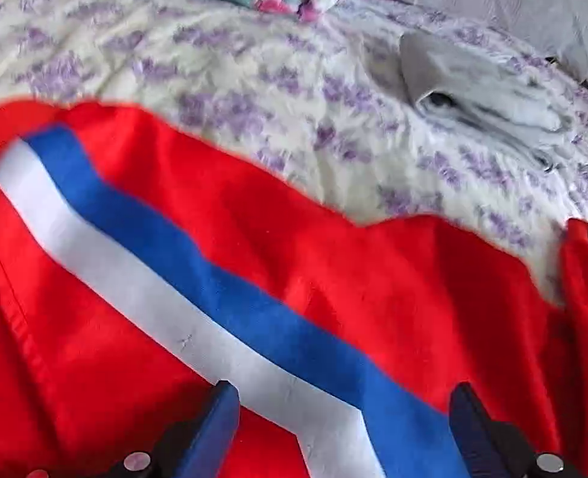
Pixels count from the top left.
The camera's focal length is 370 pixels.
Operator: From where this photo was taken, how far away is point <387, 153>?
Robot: Roughly 28.7 centimetres
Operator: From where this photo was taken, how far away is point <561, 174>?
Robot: Roughly 46.3 centimetres
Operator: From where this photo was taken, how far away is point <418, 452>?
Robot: Roughly 11.7 centimetres
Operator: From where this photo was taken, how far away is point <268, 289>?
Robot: Roughly 13.3 centimetres
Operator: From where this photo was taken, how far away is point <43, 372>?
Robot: Roughly 9.0 centimetres
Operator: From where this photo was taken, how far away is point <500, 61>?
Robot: Roughly 63.6 centimetres
